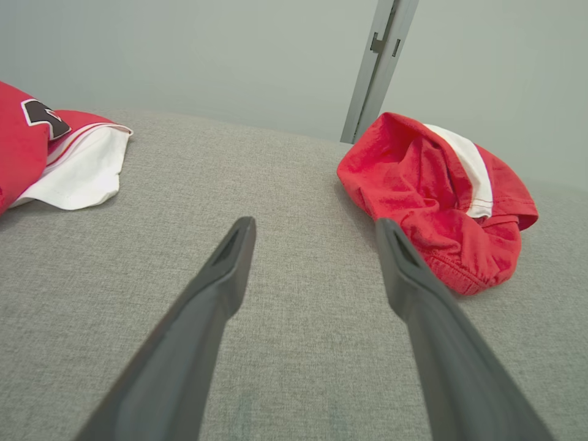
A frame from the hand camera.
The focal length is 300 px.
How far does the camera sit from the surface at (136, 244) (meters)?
Roughly 0.220 meters from the viewpoint.

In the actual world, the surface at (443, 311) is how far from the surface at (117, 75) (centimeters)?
Just about 78.0 centimeters.

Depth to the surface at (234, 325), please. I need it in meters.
I'd say 0.188 meters.

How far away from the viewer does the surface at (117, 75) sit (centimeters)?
Close to 63.7 centimeters.

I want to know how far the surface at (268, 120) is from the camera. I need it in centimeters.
That's 71.0 centimeters.

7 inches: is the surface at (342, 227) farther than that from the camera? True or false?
true

